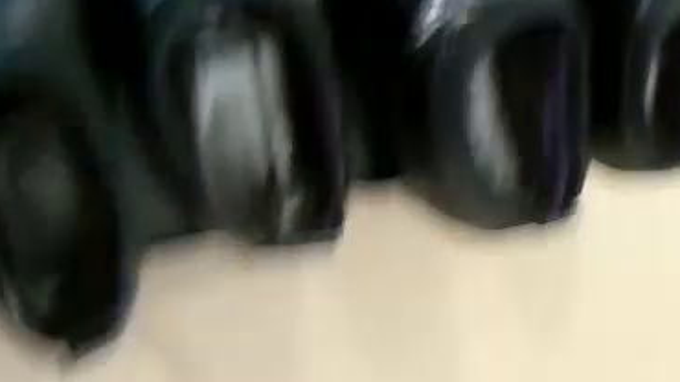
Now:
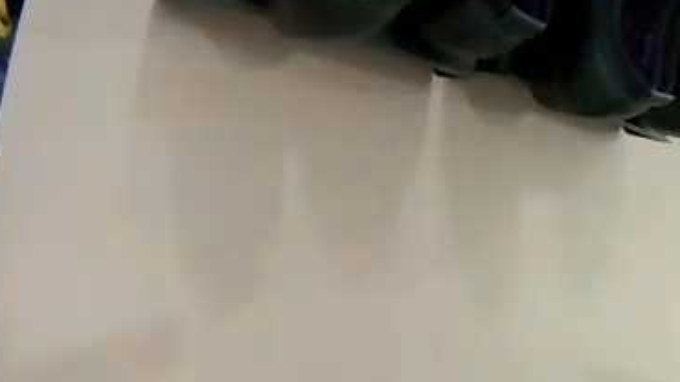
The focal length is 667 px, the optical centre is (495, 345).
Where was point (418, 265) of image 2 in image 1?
out of view
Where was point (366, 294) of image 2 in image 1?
out of view
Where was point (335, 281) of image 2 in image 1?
out of view
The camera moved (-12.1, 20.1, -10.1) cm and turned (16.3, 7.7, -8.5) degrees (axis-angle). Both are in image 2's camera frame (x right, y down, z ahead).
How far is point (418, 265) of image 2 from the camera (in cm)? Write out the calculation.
In image 1: out of view, so can't triangulate
Estimated depth ≈ 51.0 cm
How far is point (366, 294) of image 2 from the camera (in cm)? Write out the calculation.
In image 1: out of view, so can't triangulate
Estimated depth ≈ 48.4 cm
